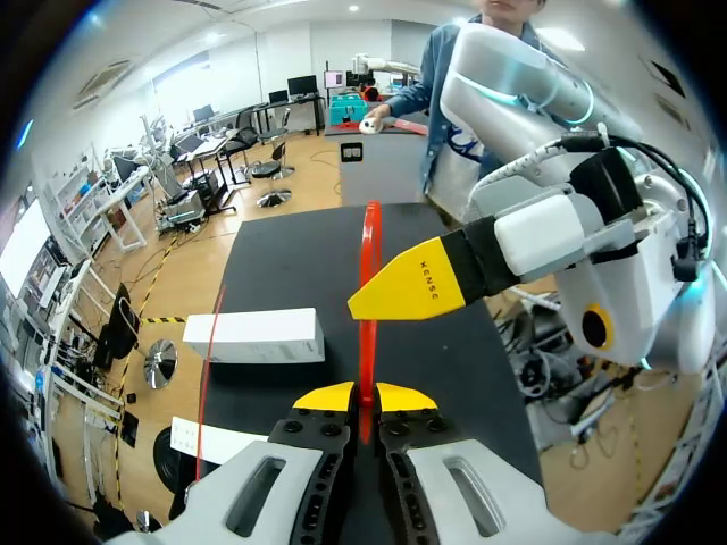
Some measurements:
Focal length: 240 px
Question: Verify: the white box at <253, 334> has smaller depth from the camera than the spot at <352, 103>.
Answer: Yep.

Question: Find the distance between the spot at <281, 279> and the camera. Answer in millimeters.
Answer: 595 mm.

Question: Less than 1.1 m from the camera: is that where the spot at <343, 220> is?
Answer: Yep.

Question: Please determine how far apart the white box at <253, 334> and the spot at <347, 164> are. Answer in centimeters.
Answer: 155.3 cm.

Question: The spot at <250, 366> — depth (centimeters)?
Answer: 44.5 cm.

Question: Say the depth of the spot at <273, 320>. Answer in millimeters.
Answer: 395 mm.

